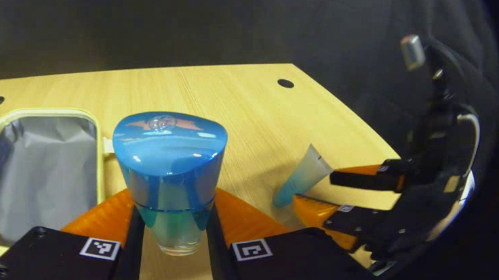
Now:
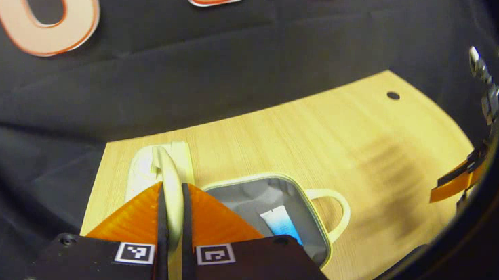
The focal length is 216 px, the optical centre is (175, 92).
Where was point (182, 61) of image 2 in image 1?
[40, 0]
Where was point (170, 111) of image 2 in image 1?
[30, 51]
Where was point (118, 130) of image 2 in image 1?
out of view
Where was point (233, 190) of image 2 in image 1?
[44, 124]
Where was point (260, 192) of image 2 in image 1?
[72, 134]
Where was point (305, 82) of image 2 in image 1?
[168, 43]
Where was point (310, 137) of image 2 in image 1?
[160, 98]
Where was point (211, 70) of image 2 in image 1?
[64, 12]
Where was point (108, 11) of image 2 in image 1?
out of view
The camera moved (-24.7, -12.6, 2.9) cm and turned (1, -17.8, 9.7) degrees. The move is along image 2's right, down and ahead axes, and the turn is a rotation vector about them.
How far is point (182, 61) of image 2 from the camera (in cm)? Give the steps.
Same point in image 1: (40, 0)
Lens distortion: too large to triangulate
Depth ≈ 48.8 cm
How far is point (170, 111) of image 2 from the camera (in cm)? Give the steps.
Same point in image 1: (30, 51)
Lens distortion: too large to triangulate
Depth ≈ 60.1 cm
